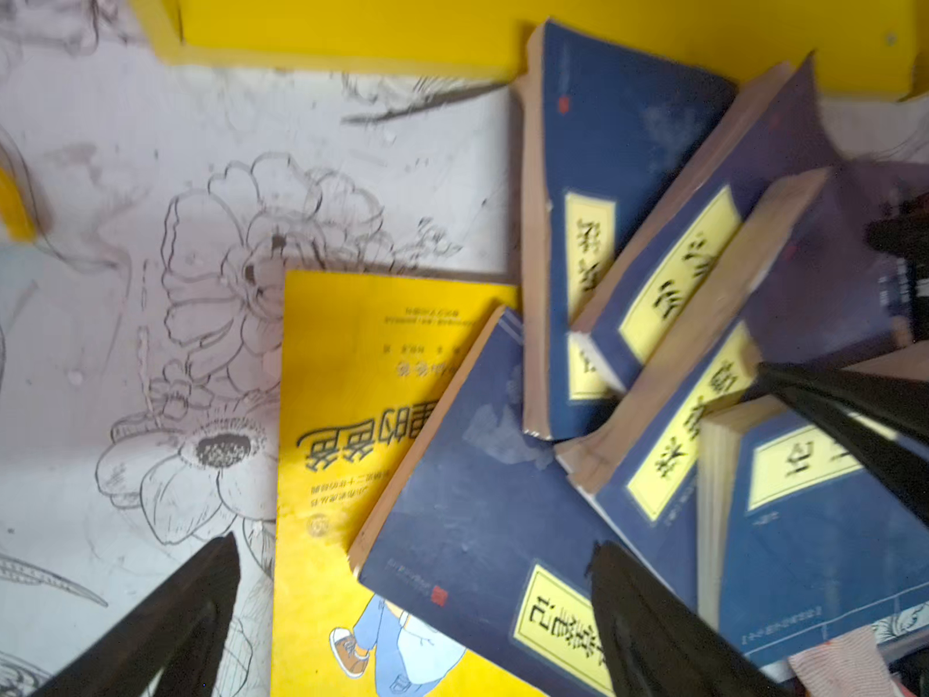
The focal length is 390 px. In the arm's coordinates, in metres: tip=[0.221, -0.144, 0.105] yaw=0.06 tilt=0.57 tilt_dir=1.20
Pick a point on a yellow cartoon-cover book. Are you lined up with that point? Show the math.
Yellow cartoon-cover book: pixel (377, 335)
Where the gripper would land: (369, 474)
Error right in the image ≈ 0.003 m
Error up in the image ≈ 0.056 m
Image right, in the arm's axes = (cos(yaw), sin(yaw)) = (cos(0.06), sin(0.06)) = (0.998, 0.060)
Image up, in the arm's axes = (-sin(yaw), cos(yaw)) = (-0.060, 0.998)
Move = error right × image right + error up × image up = 0.003 × (0.998, 0.060) + 0.056 × (-0.060, 0.998) = (0.000, 0.056) m
Goal = tip + move = (0.221, -0.144) + (0.000, 0.056) = (0.221, -0.088) m
Distance to move = √(0.000² + 0.056²) = 0.056 m
Lined up (within 0.02 m)? 0.056 ≥ 0.02, so no
